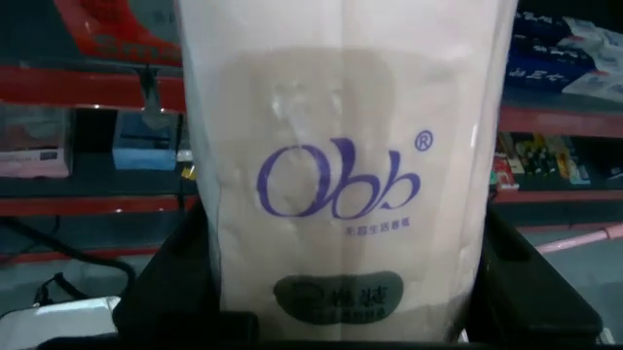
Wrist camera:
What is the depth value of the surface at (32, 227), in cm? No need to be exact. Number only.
93
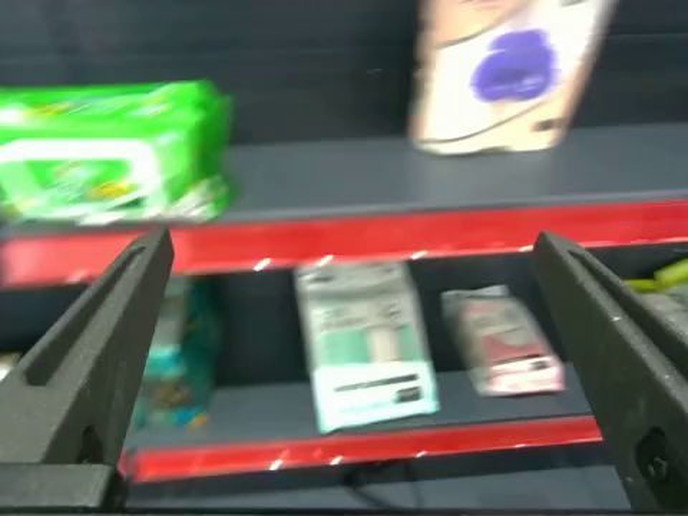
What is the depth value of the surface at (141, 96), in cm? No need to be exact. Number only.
37
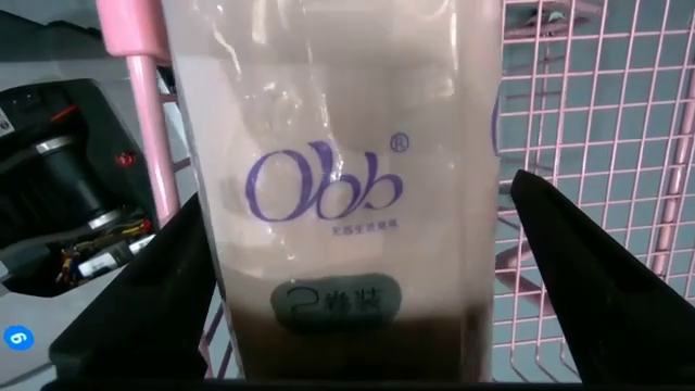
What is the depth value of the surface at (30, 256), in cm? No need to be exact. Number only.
70
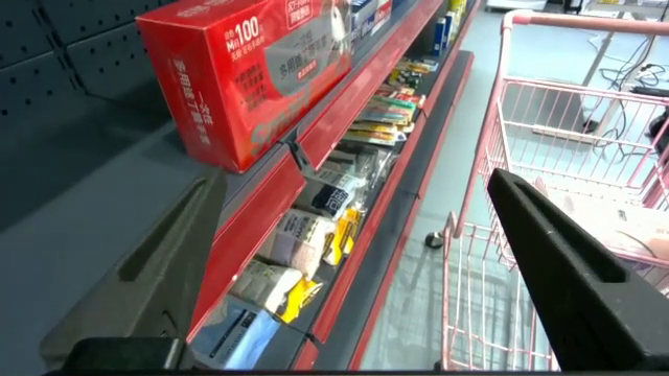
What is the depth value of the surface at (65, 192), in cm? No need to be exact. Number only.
32
